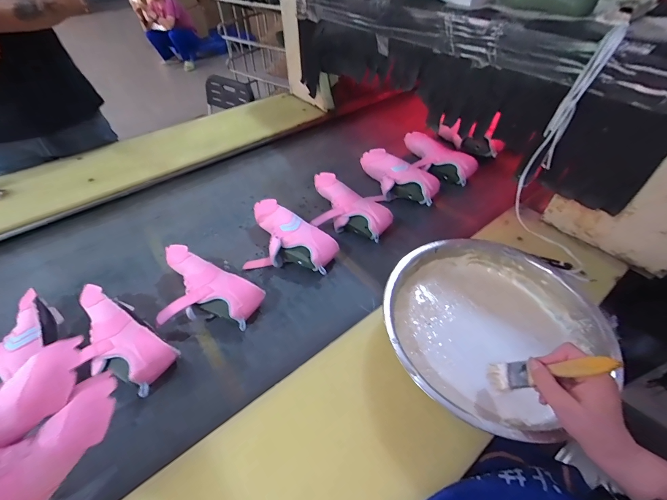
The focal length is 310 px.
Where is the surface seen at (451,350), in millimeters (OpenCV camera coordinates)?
(200, 169, 525)

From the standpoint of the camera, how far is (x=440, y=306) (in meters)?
0.574

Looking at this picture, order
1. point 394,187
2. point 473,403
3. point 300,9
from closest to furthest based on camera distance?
1. point 473,403
2. point 394,187
3. point 300,9

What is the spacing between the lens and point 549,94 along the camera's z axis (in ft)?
2.145

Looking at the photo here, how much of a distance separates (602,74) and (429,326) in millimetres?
593

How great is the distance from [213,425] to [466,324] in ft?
1.595

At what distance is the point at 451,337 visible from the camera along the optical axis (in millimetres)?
543

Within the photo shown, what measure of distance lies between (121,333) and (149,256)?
276mm

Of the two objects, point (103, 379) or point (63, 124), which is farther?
point (63, 124)

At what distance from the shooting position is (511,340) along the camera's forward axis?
1.803 ft

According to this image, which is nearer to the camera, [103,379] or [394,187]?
[103,379]

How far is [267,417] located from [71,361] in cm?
26.7

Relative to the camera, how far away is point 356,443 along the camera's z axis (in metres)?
0.460

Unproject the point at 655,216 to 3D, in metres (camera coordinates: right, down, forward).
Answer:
(0.619, -0.064, 0.598)

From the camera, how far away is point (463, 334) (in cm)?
55.0

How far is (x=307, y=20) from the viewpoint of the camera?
1.109 meters

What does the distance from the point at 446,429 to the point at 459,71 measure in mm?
812

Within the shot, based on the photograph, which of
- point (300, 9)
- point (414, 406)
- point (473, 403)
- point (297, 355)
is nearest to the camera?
point (473, 403)

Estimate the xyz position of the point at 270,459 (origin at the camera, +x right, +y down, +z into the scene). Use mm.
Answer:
(-90, 300, 446)

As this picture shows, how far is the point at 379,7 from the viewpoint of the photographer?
85.6 cm

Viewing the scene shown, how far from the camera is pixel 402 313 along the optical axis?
55.3cm

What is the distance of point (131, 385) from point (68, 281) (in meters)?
0.367

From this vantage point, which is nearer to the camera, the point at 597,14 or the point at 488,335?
the point at 488,335
